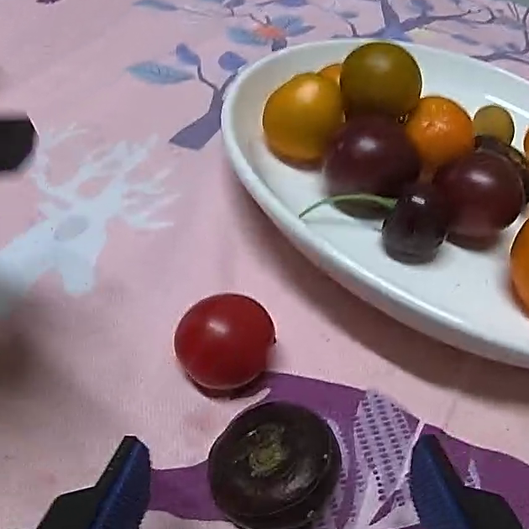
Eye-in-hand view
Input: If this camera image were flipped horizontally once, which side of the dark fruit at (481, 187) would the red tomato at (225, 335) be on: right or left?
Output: Right
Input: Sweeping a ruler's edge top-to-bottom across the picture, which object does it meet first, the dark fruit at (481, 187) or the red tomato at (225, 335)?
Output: The dark fruit
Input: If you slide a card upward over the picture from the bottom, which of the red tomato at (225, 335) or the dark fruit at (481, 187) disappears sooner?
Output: The red tomato
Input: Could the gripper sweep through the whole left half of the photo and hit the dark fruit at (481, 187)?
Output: No
